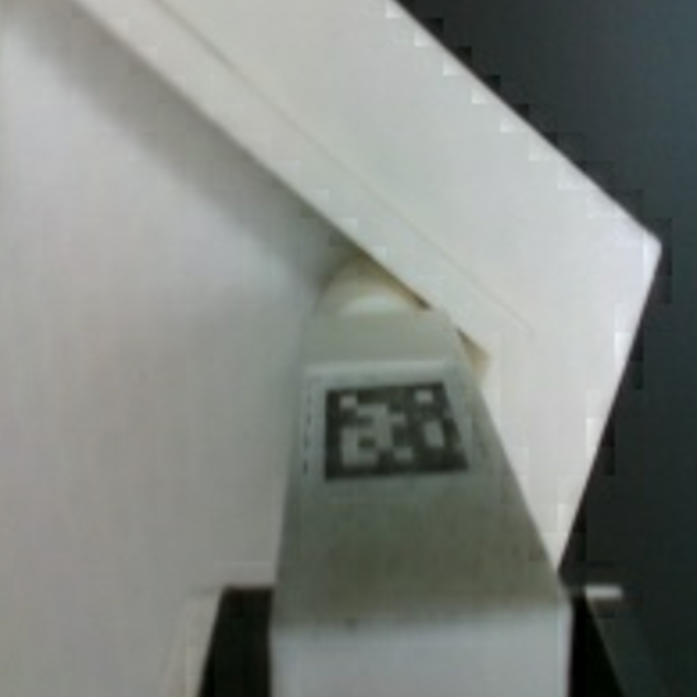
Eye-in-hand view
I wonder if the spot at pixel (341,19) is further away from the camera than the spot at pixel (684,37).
no
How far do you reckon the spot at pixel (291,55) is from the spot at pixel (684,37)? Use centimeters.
around 9.7 cm
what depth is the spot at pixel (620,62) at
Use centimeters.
around 13.6 cm
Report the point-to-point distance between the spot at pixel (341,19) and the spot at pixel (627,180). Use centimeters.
around 7.9 cm
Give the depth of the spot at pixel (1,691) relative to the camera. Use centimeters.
around 16.0 cm
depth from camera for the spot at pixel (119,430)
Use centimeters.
around 14.9 cm
